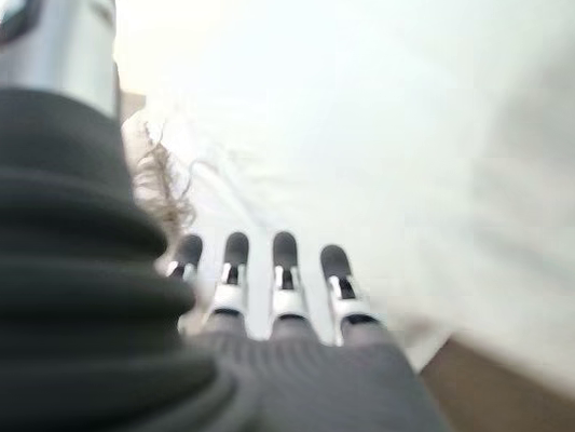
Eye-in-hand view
viewer distance to the spot at column 255, row 199 (millimeters) = 618
the spot at column 217, row 216 observed depth (millimeters) = 741
spatial distance the spot at column 179, row 225 to the spot at column 365, row 208 (millimeters) = 649
distance from camera to the spot at column 153, row 129 (millimeters) = 1314
depth of the spot at column 172, row 185 (millimeters) = 1045
camera range to the spot at column 179, row 225 (millimeters) = 943
which nearer the spot at column 258, row 319 or the spot at column 365, row 208 = spot at column 365, row 208
